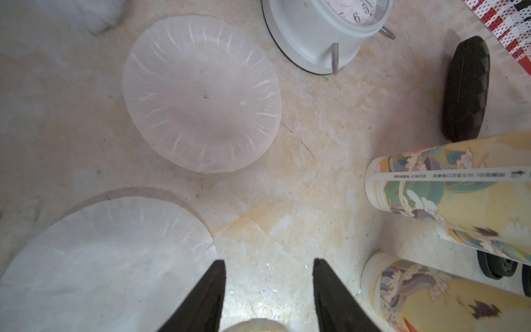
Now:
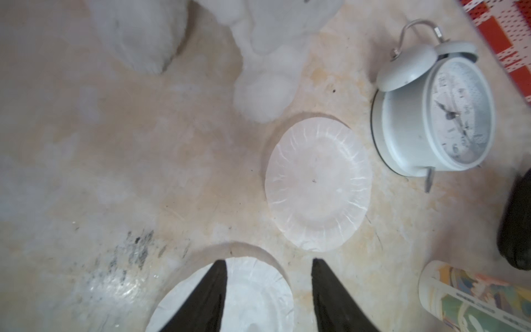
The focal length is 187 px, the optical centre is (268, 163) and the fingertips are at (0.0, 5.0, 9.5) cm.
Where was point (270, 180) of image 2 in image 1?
[133, 101]
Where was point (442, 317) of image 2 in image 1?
[389, 207]
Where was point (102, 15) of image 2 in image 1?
out of view
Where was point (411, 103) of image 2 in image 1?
out of view
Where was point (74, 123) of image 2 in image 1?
out of view
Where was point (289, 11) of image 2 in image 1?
out of view
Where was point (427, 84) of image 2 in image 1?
out of view
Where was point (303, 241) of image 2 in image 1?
[206, 165]
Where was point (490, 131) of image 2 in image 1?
out of view
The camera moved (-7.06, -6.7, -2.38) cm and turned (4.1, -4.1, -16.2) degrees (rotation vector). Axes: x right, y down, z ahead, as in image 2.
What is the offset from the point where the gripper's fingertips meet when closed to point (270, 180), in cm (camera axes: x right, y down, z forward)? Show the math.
Match in image 1: (133, 101)
Lens distortion: small
With the camera's turn undone = (133, 101) rotated by (-4.1, 4.1, 16.2) degrees = (174, 87)
Disparity in x = 174 - 270 = -96 px
Pixels from centre = 174 - 268 = -94 px
Depth = (focal length · move right - pixels from centre · move ahead) / disparity = (187 · (-7.06) - (-94) · (-2.38)) / (-96) = (-1320.22 - 223.72) / (-96) = -1543.94 / (-96) = 16.1 cm
Right of the camera ≈ 0.2 cm
Down from the camera ≈ 1.3 cm
Offset = (right, down, depth) - fingertips = (0.2, 1.3, 16.1) - (0.0, 5.0, 9.5) = (0.2, -3.7, 6.6) cm
Between the fingers? no
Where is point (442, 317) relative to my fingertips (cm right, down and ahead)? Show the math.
Match in image 1: (389, 207)
Lens distortion: small, but non-square pixels can throw off triangulation
Depth by eye ≈ 20.6 cm
Right of the camera ≈ 19.3 cm
Down from the camera ≈ 15.9 cm
Offset = (right, down, depth) - fingertips = (19.3, 15.9, 20.6) - (0.0, 5.0, 9.5) = (19.3, 10.9, 11.1) cm
Between the fingers? no
